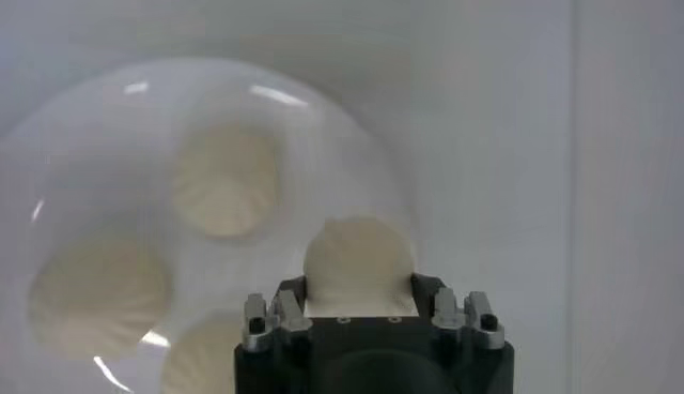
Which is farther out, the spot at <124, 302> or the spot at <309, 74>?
spot at <309, 74>
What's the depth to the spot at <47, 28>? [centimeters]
24.6
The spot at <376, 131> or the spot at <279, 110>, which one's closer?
spot at <279, 110>
